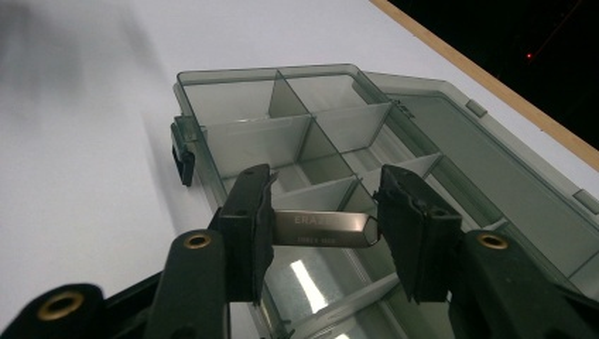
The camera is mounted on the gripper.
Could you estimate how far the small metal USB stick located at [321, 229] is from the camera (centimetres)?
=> 8.8 centimetres
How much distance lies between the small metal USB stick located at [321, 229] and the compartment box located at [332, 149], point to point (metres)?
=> 0.081 metres
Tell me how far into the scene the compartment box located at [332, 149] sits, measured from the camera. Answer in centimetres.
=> 16.4 centimetres
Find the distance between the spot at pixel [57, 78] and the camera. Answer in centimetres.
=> 21.0 centimetres
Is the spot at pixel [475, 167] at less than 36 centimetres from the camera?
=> Yes
